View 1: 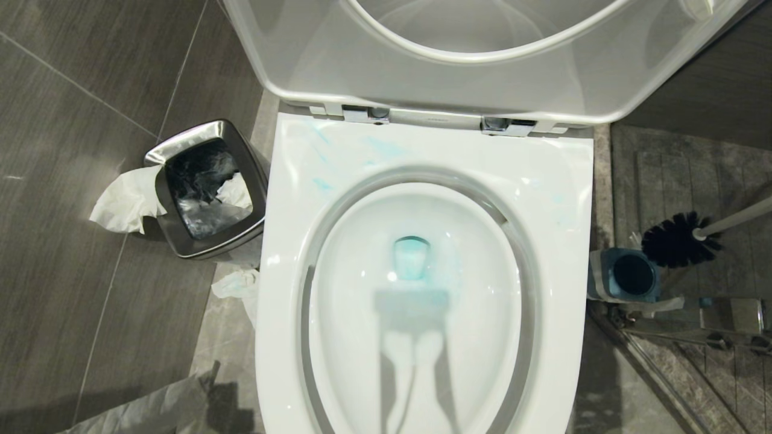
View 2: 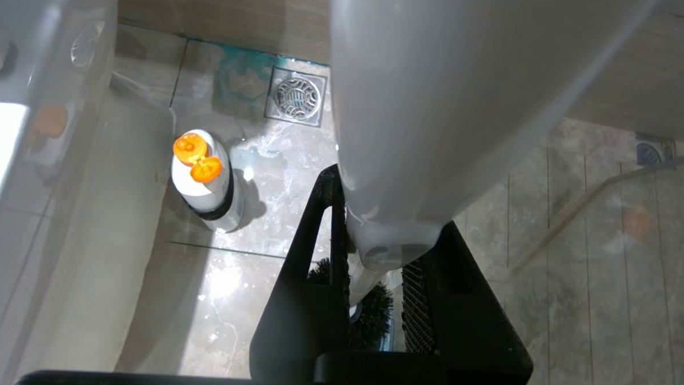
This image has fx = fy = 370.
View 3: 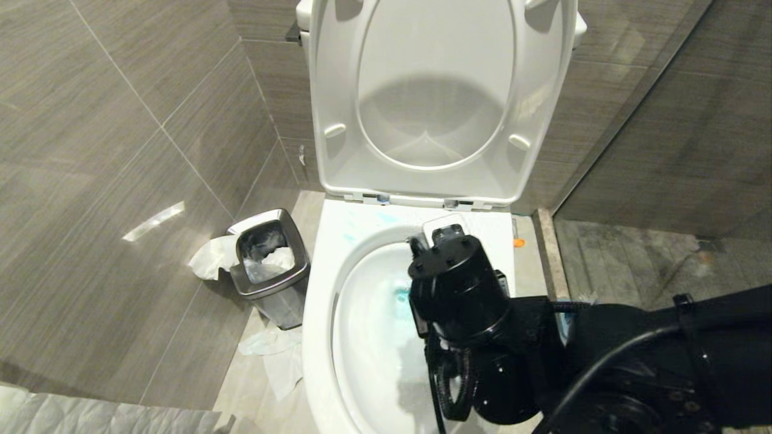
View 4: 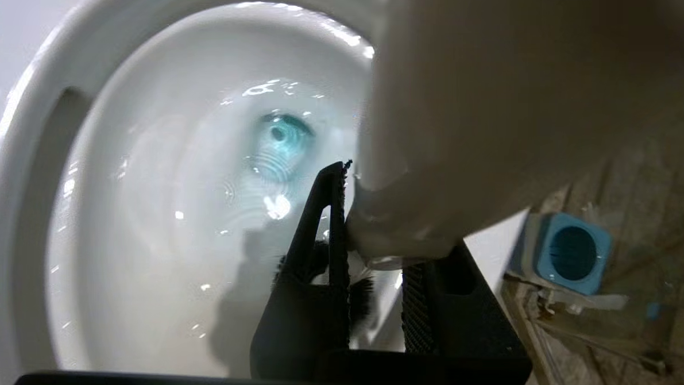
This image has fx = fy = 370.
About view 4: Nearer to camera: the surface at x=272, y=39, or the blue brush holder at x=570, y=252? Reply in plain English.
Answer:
In the comparison between the surface at x=272, y=39 and the blue brush holder at x=570, y=252, the closer to the camera is the surface at x=272, y=39.
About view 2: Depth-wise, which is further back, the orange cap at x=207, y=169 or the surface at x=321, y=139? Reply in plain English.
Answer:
Looking at the orange cap at x=207, y=169 and the surface at x=321, y=139, the one further back is the surface at x=321, y=139.
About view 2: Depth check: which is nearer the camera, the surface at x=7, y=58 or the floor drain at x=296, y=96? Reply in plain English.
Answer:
Comparing the surface at x=7, y=58 and the floor drain at x=296, y=96, the smaller distance from the camera belongs to the surface at x=7, y=58.
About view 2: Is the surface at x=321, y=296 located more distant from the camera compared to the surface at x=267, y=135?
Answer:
No
